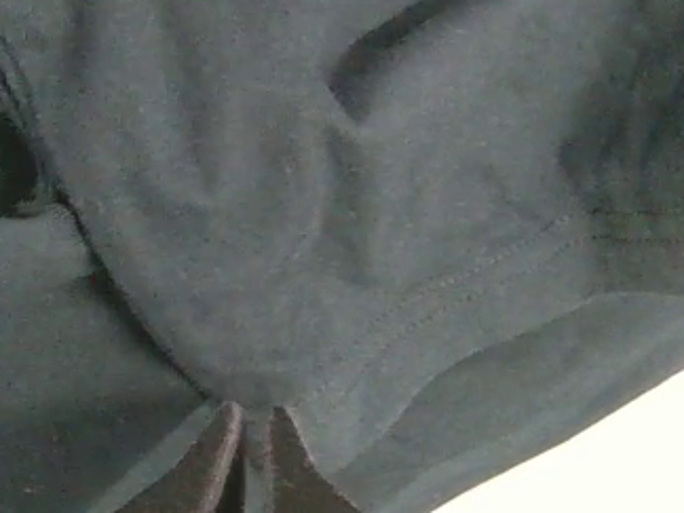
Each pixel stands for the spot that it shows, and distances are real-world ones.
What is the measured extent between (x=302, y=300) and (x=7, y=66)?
63mm

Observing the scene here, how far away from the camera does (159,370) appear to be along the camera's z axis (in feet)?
0.50

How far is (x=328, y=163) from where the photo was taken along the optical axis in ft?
0.46

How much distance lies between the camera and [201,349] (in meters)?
0.14

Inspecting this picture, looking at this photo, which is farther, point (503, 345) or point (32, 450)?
point (503, 345)

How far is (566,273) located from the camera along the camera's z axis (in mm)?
189

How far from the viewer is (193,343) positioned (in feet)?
0.46

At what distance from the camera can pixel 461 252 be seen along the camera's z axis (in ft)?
0.57

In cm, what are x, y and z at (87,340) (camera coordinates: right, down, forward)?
(-4.5, 1.5, 14.4)

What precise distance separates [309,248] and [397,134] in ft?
0.08

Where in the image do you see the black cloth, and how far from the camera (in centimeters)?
(239, 222), 13.3 centimeters

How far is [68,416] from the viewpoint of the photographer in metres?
0.14

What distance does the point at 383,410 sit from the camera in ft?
0.58

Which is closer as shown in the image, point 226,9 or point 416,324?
point 226,9

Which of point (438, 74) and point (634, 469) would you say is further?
point (634, 469)

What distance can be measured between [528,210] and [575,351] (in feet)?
0.17

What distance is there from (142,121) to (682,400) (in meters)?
0.21

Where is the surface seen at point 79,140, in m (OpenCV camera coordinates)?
(-0.038, -0.017, 0.118)
